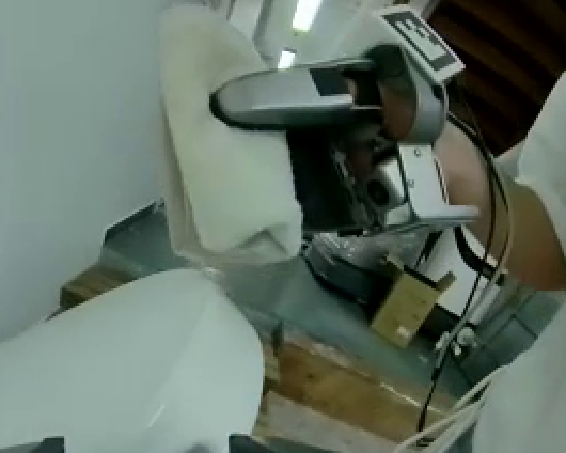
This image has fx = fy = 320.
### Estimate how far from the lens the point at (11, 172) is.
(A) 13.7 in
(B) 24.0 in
B

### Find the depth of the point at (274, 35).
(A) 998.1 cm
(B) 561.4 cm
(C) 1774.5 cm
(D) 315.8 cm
D

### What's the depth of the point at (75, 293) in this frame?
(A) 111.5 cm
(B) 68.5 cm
A

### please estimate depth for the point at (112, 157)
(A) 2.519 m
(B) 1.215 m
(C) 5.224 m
B

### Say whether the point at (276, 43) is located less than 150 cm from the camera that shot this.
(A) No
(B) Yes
A

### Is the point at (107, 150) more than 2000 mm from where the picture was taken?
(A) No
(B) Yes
A

